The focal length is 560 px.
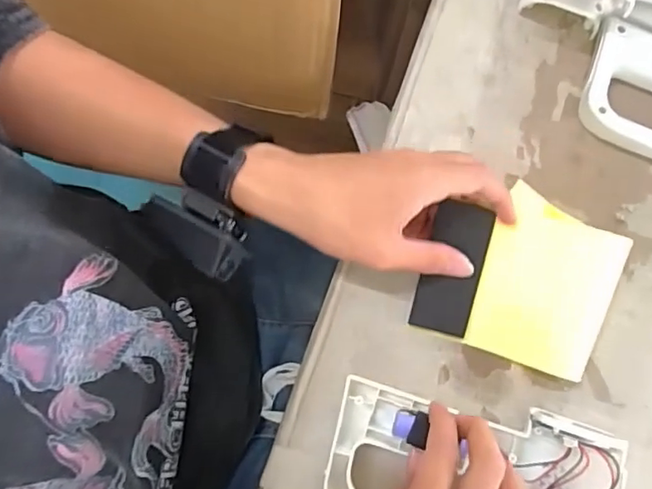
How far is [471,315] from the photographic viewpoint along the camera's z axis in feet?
1.23

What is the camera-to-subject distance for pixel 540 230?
360 mm

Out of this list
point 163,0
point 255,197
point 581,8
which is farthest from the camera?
point 163,0

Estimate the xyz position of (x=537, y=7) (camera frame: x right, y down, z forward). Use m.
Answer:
(0.162, -0.182, 0.406)

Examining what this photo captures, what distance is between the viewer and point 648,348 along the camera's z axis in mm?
362

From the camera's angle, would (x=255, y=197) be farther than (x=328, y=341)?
No

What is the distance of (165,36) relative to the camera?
1.424ft

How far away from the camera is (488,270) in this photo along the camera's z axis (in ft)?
1.21

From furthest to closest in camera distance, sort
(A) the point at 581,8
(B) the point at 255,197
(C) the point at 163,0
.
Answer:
(C) the point at 163,0, (A) the point at 581,8, (B) the point at 255,197

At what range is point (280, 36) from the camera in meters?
0.42

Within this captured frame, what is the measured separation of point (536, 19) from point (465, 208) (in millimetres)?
168

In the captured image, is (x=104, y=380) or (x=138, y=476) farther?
(x=138, y=476)

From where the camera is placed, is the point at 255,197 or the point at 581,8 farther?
the point at 581,8

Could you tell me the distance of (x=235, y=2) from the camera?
0.41 metres

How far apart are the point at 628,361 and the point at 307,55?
325 mm

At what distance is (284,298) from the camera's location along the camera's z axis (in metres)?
0.57

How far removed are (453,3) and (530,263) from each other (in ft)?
0.70

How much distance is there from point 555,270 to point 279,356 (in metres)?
0.30

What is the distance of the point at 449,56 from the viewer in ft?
1.35

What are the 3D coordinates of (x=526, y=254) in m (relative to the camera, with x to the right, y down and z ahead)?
(0.136, 0.006, 0.363)

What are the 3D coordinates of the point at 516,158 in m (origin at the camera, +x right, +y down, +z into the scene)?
(0.142, -0.064, 0.397)

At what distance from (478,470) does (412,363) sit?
0.11 meters

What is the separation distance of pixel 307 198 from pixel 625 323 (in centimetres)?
23.7
